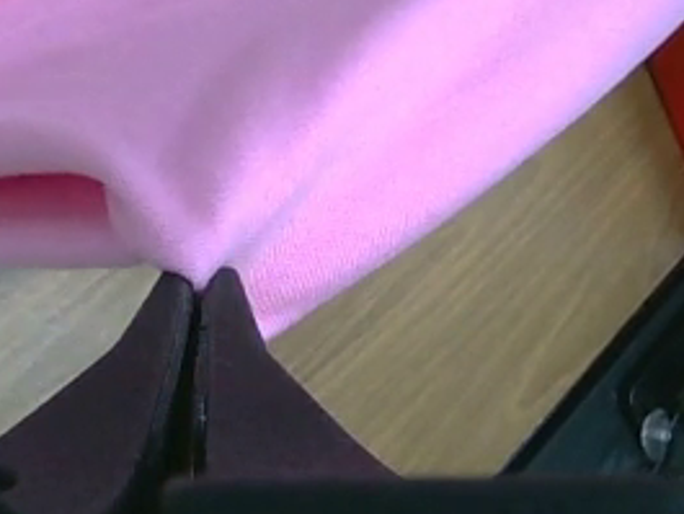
the surface at (437, 156) camera depth (cm) ... 17.2
sensor-to-surface at (391, 218) distance (cm) ... 16.7
the surface at (251, 184) z-depth (cm) ... 14.8
